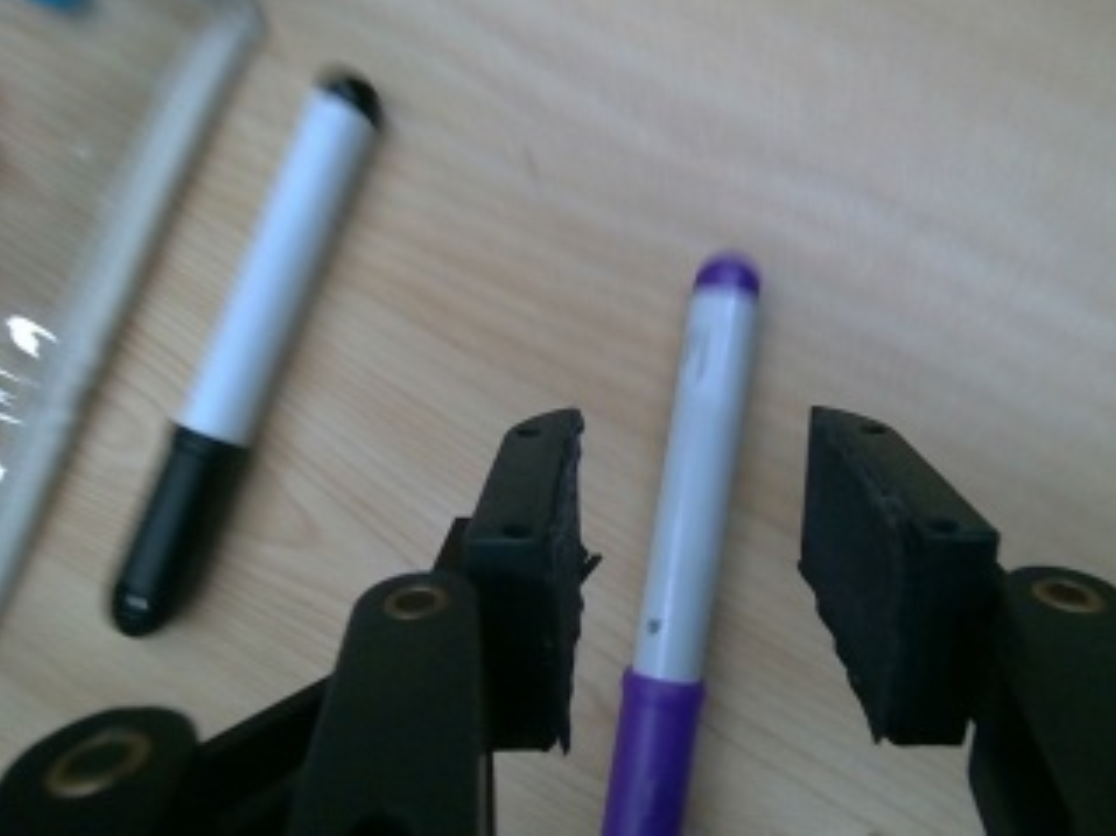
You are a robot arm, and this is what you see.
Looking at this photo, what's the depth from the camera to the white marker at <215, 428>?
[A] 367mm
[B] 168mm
B
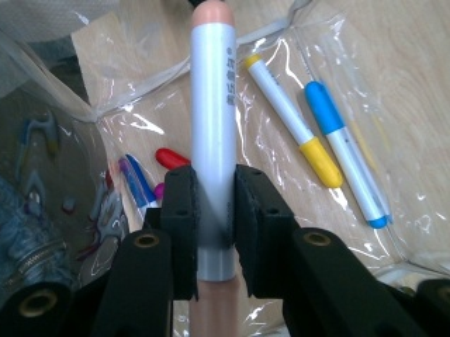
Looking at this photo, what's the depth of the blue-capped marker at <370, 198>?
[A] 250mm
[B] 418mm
A
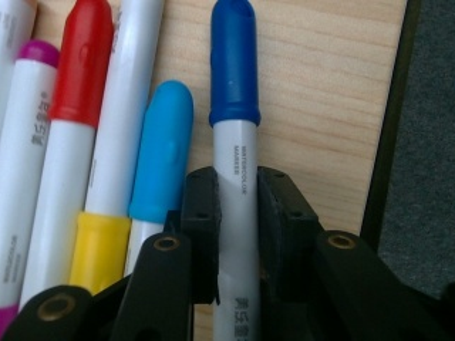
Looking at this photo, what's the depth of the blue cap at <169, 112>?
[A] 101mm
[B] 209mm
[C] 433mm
A
